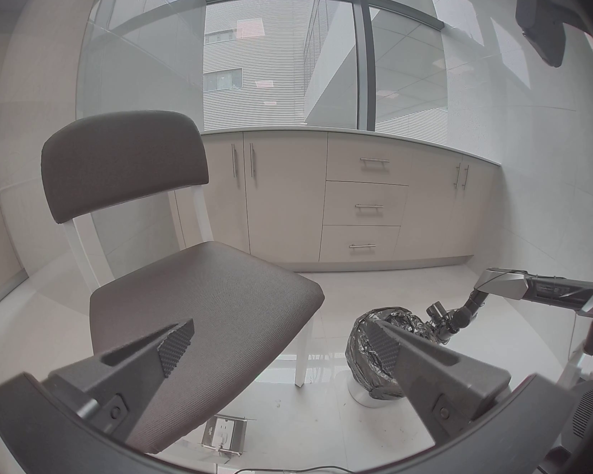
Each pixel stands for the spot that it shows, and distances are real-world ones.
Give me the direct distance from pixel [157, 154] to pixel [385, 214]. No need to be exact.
That's roughly 98 cm.
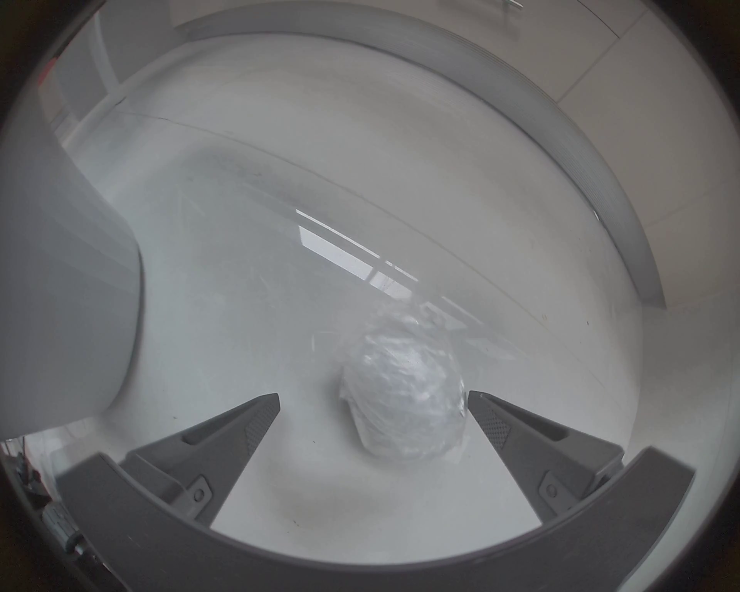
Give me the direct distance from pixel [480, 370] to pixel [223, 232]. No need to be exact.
That's roughly 23 cm.
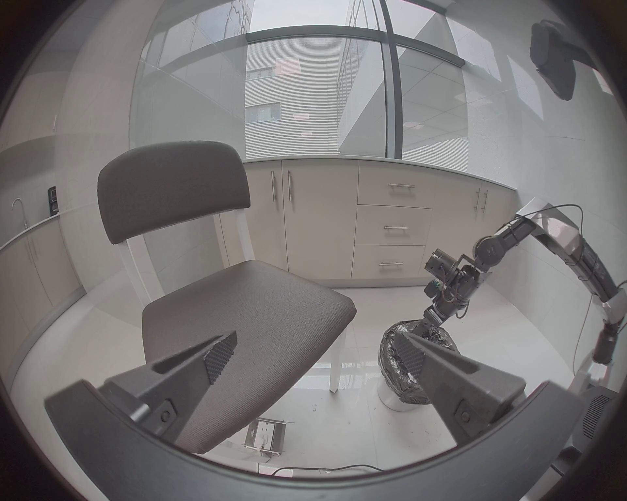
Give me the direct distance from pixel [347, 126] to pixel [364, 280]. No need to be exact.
That's roughly 114 cm.
